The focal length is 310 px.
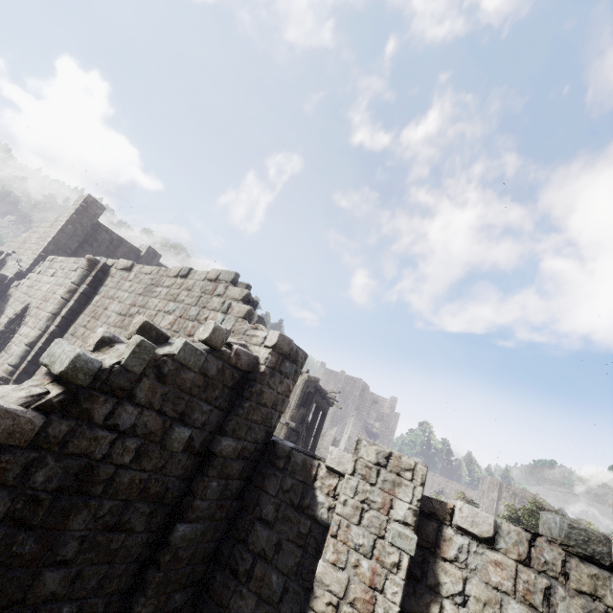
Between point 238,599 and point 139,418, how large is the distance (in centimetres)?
382

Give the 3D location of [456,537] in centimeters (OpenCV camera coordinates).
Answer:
(249, 385, 510)

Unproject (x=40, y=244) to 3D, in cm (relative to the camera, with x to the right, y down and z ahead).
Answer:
(-1653, -384, 1906)

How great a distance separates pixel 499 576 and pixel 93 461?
20.6 ft

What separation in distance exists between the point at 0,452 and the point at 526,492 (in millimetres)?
57859

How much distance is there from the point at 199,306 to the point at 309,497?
544 cm

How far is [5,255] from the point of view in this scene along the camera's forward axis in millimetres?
20375

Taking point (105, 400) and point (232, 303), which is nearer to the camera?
point (105, 400)

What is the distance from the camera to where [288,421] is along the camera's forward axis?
627 inches

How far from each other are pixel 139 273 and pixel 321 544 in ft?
33.2

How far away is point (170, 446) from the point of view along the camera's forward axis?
495cm

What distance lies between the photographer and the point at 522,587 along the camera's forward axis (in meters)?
4.66

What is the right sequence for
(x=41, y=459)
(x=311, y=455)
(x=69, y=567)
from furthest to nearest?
1. (x=311, y=455)
2. (x=69, y=567)
3. (x=41, y=459)

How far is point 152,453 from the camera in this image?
4.78 m

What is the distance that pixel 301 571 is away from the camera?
5.37 meters

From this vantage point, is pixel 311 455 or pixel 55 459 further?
pixel 311 455

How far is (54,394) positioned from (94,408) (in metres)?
0.51

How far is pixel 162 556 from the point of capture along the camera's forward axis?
4.96m

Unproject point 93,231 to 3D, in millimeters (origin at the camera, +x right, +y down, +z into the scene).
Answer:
(-14482, -5109, 20828)

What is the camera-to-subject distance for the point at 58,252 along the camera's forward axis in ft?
62.7

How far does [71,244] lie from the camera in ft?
64.3

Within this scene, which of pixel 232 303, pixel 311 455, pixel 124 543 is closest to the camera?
pixel 124 543

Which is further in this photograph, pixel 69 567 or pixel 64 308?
pixel 64 308
